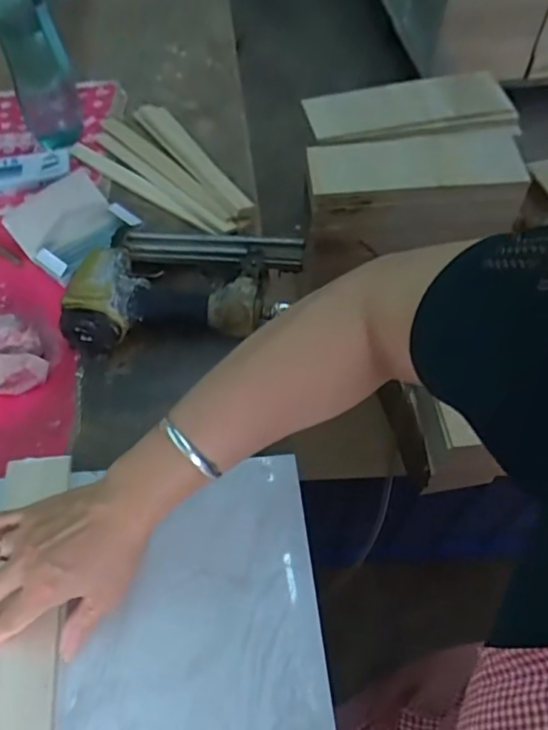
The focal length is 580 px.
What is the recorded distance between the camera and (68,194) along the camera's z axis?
2.347 ft

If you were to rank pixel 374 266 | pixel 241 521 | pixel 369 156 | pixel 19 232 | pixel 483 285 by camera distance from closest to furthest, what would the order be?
pixel 483 285 < pixel 374 266 < pixel 241 521 < pixel 19 232 < pixel 369 156

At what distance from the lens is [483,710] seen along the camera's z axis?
9.93 inches

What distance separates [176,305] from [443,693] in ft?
1.403

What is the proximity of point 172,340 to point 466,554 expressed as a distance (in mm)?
800

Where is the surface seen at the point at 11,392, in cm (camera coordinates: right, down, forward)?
(-27.0, 2.9, 56.5)

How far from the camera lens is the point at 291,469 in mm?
503

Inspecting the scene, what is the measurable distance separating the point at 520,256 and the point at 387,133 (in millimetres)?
679

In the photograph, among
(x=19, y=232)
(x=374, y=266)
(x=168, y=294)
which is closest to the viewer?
(x=374, y=266)

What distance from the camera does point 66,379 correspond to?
0.579 m

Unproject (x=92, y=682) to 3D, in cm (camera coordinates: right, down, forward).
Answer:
(-13.4, 23.5, 38.5)

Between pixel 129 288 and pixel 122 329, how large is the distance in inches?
1.70

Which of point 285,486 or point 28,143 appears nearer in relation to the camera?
point 285,486

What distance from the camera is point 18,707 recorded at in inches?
14.55

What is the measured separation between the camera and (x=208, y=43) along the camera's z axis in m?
0.967

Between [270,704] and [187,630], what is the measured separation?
81 millimetres

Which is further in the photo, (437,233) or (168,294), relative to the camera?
(437,233)

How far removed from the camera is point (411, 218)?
0.870 m

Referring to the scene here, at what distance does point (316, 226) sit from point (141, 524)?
580mm

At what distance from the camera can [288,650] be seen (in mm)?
411

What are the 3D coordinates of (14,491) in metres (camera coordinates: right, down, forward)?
(-0.232, 0.113, 0.479)

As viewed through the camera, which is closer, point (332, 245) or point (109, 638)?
point (109, 638)

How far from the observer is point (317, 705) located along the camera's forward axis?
0.389 m
